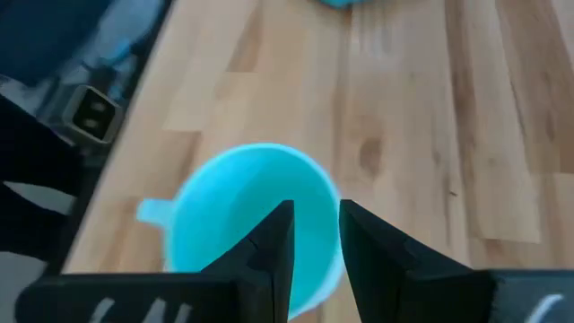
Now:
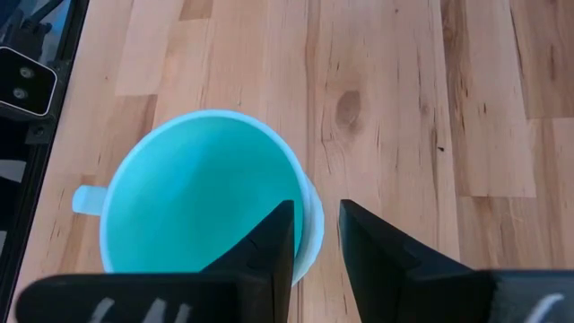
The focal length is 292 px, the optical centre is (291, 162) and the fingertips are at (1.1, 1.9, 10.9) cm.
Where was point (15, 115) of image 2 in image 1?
[83, 141]
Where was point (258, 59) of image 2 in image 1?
[293, 108]
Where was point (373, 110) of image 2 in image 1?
[392, 156]
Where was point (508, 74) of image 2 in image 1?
[511, 133]
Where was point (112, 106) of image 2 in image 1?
[162, 139]
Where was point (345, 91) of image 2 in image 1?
[368, 139]
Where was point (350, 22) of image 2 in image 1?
[373, 83]
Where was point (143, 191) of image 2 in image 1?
[202, 206]
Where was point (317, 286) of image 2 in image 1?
[337, 318]
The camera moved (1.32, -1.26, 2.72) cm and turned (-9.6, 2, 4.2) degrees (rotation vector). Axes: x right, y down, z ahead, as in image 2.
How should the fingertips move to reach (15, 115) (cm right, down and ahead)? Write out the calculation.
Same point in image 1: (83, 141)
Lens distortion: small
Without the rotation = (83, 141) rotated by (9.6, -2, -4.2) degrees = (59, 106)
Shift in x = 59 − 15 = 44 px
Pixels from centre = 59 − 291 = -232 px
Depth = (focal length × move right − pixels from centre × move ahead) / shift = (292 × 1.32 − (-232) × 2.72) / 44 = (385.44 − (-631.04)) / 44 = 1016.48 / 44 = 23.1 cm
Right of the camera ≈ -22.2 cm
Down from the camera ≈ -3.8 cm
Offset = (right, down, depth) − fingertips = (-22.2, -3.8, 23.1) − (1.1, 1.9, 10.9) = (-23.3, -5.7, 12.2) cm
Between the fingers? no
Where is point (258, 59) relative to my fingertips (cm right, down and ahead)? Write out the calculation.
Same point in image 1: (293, 108)
Lens distortion: small
Without the rotation = (293, 108) rotated by (9.6, -2, -4.2) degrees = (277, 56)
Shift in x = 277 − 258 = 19 px
Pixels from centre = 277 − 291 = -14 px
Depth = (focal length × move right − pixels from centre × move ahead) / shift = (292 × 1.32 − (-14) × 2.72) / 19 = (385.44 − (-38.08)) / 19 = 423.52 / 19 = 22.3 cm
Right of the camera = (x − centre x) × depth / focal length = (258 − 291) × 22.3 / 292 = -2.5 cm
Down from the camera = (y − centre y) × depth / focal length = (59 − 162) × 22.3 / 292 = -7.9 cm
Offset = (right, down, depth) − fingertips = (-2.5, -7.9, 22.3) − (1.1, 1.9, 10.9) = (-3.6, -9.8, 11.4) cm
Between the fingers? no
